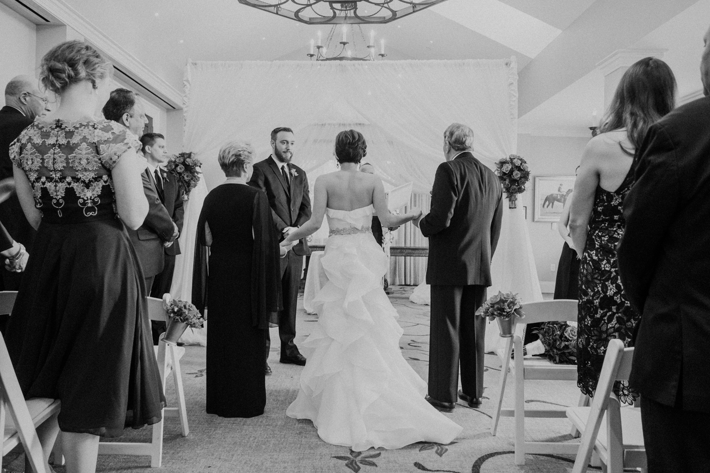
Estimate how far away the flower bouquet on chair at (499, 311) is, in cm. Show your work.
Edges: (479, 307), (513, 335)
Physical size ≈ 20.8 cm
Size in the image = √((513 - 479)² + (335 - 307)²) = 44 px
Focal length ≈ 550 px
Distance from the camera = focal length · physical size / size in the image = 550 · 20.8 / 44 = 260.0 cm
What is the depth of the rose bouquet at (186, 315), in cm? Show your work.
Edges: (164, 303), (204, 320)
Physical size ≈ 19.9 cm
Size in the image = √((204 - 164)² + (320 - 303)²) = 43 px
Distance from the camera = focal length · physical size / size in the image = 550 · 19.9 / 43 = 254.5 cm
